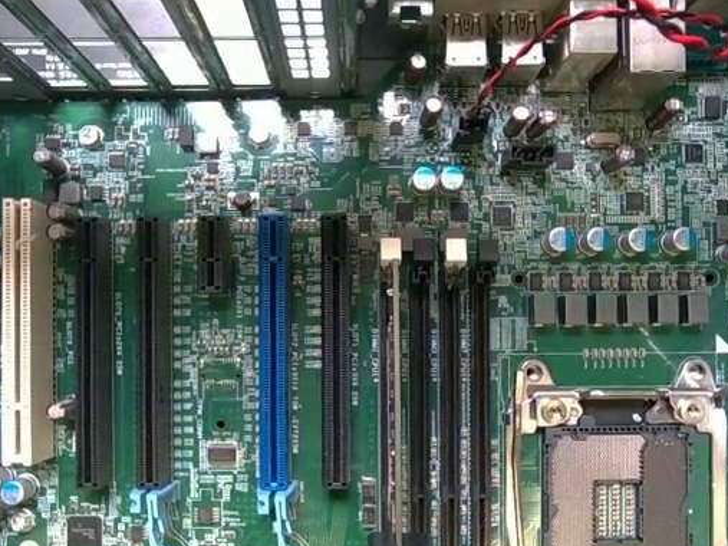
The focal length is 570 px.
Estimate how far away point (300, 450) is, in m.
0.20
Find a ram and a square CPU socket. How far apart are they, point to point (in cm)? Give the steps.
Ram: pixel (394, 418), depth: about 18.8 cm
Square CPU socket: pixel (615, 505), depth: about 19.3 cm
Offset across the image: about 8.2 cm
Depth offset = 19.3 - 18.8 = 0.5 cm
Straight-line distance = sqrt(offset across the image^2 + depth offset^2) = sqrt(8.2^2 + 0.5^2) = 8.2 cm
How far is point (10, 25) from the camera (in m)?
0.15
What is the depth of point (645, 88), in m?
0.18
